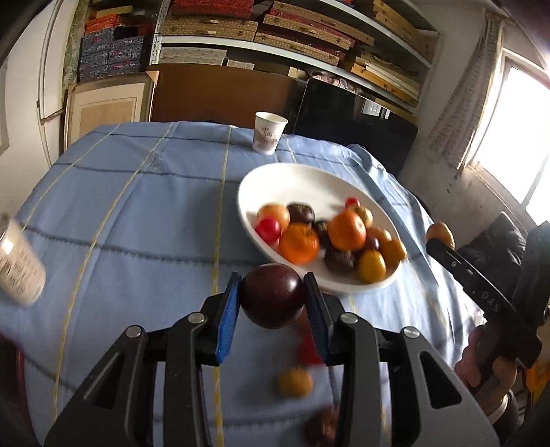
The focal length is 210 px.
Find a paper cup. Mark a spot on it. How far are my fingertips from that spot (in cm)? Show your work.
Where the fingertips would meet: pixel (271, 281), depth ≈ 13.1 cm
Paper cup: pixel (270, 137), depth ≈ 42.6 cm
Ahead = object depth − fingertip depth = 42.6 − 13.1 = 29.5 cm
Right of the fingertips ≈ -0.3 cm
Down from the fingertips ≈ -22.6 cm
Total distance = √(ahead² + right² + down²) = √(29.5² + (-0.3)² + (-22.6)²) = 37.2 cm
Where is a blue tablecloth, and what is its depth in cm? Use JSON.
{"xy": [138, 219], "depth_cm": 23.2}
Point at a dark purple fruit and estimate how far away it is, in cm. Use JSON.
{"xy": [272, 295], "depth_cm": 10.3}
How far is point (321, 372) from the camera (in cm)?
16.1
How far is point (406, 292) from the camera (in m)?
0.260
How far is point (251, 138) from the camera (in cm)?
49.7
